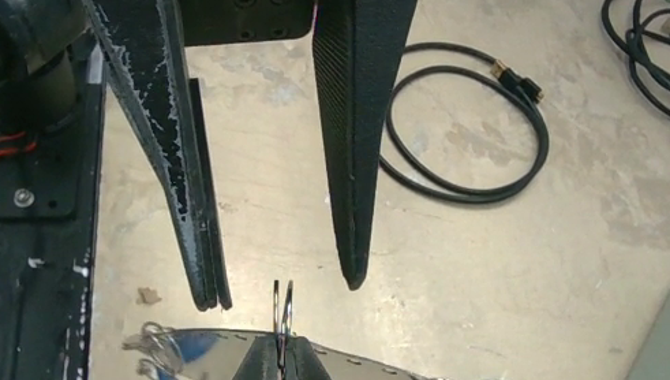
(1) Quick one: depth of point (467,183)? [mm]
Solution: 499
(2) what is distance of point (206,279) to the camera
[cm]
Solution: 13.4
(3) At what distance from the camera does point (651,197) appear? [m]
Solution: 0.532
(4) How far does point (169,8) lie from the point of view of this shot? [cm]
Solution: 11.9
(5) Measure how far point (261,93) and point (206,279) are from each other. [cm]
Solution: 39.3
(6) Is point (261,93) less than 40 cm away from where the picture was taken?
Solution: no
